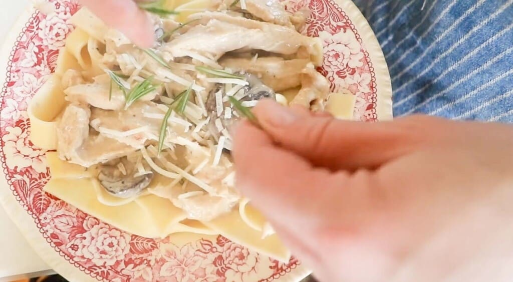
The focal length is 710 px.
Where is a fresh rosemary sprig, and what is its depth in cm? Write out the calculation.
Location: (177, 108)
Endpoints: (158, 153), (193, 82)
Size in the image = sqrt((193 - 158)**2 + (153 - 82)**2) = 79 px
Real size ~ 4.5 cm
Depth = focal length * real size / size in the image = 710 * 4.5 / 79 = 40.4 cm
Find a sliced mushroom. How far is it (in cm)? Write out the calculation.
Location: (249, 95)
Endpoints: (209, 123), (262, 83)
Size in the image = sqrt((262 - 209)**2 + (123 - 83)**2) = 66 px
Real size ~ 3.9 cm
Depth = focal length * real size / size in the image = 710 * 3.9 / 66 = 42.0 cm
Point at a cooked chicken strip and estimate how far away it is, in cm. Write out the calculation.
Location: (241, 38)
Endpoints: (165, 44), (321, 46)
Size in the image = sqrt((321 - 165)**2 + (46 - 44)**2) = 156 px
Real size ~ 9.3 cm
Depth = focal length * real size / size in the image = 710 * 9.3 / 156 = 42.3 cm
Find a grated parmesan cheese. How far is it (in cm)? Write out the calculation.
Location: (187, 175)
Endpoints: (142, 150), (214, 193)
Size in the image = sqrt((214 - 142)**2 + (193 - 150)**2) = 84 px
Real size ~ 4.9 cm
Depth = focal length * real size / size in the image = 710 * 4.9 / 84 = 41.4 cm
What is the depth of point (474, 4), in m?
0.391
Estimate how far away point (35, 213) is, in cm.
39.9
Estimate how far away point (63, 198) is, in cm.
39.9
